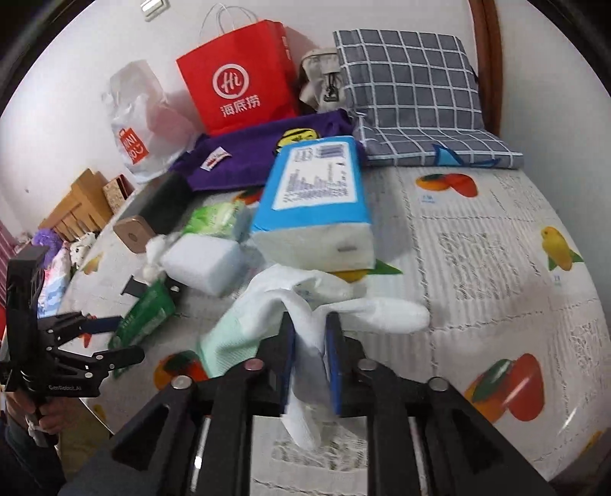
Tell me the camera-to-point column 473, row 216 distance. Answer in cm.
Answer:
20.6
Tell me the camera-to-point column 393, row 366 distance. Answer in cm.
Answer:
13.8
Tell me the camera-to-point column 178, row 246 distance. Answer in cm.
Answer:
22.1
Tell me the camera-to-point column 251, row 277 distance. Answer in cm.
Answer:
21.7
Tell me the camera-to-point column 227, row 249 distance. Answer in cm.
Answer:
20.4
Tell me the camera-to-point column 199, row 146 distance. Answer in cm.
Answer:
46.7
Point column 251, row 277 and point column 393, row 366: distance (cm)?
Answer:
14.6
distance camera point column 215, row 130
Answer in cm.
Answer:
47.8
